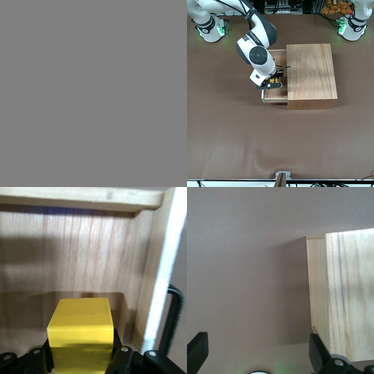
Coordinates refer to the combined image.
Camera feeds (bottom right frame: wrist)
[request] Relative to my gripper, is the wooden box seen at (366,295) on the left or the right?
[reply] Right
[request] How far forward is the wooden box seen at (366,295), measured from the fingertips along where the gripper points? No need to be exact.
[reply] About 0.26m
